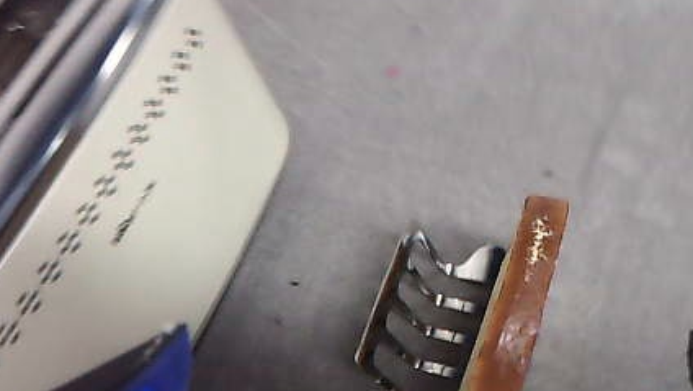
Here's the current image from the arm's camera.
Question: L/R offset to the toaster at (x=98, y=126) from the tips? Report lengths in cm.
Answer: left: 14.0 cm

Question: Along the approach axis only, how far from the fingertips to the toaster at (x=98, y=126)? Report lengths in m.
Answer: 0.178 m

